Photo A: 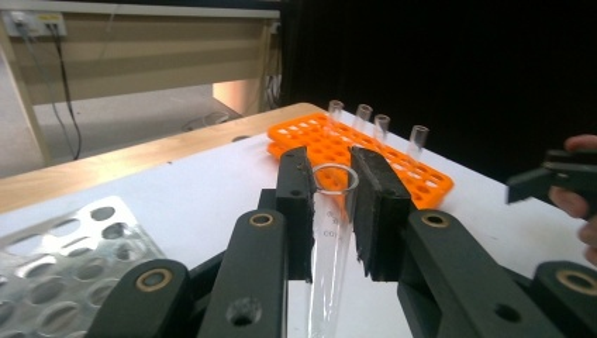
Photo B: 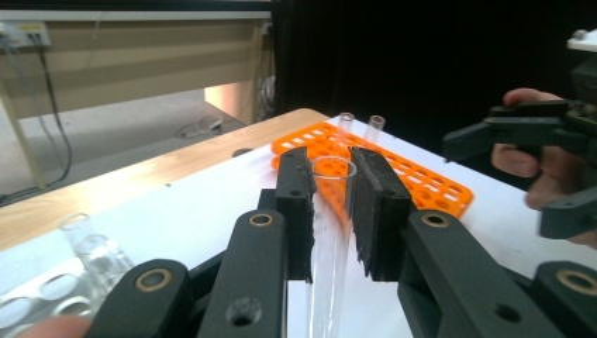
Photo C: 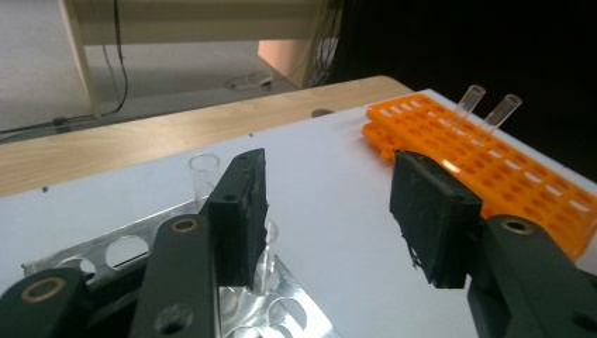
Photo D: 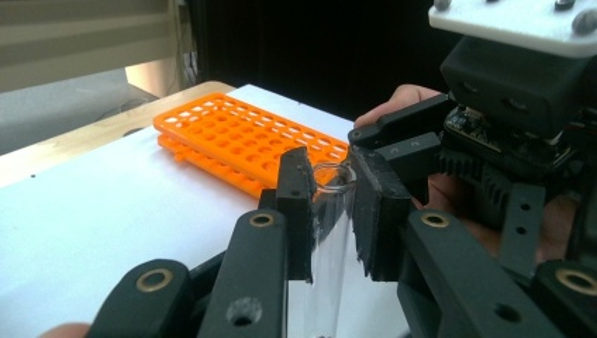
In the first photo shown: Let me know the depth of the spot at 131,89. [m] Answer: Around 1.45 m
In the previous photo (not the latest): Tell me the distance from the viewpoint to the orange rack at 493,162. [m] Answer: Around 0.33 m
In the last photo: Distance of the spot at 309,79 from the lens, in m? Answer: Around 1.28 m
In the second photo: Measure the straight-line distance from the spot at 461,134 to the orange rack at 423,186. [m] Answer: Around 0.13 m
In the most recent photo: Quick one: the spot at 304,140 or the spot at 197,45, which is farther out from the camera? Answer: The spot at 197,45
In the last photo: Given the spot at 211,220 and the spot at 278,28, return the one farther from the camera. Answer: The spot at 278,28
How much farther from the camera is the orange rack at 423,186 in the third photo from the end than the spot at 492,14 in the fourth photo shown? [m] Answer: 0.28 m
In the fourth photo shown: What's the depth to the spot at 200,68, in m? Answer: Around 1.44 m
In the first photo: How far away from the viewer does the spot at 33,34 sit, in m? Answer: Around 1.11 m
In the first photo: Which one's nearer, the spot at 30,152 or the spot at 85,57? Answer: The spot at 85,57
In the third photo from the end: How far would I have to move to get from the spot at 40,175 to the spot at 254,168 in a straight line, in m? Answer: Around 1.39 m
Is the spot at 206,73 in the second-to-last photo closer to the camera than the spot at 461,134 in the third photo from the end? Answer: No
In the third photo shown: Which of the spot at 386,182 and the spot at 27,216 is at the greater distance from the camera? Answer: The spot at 386,182
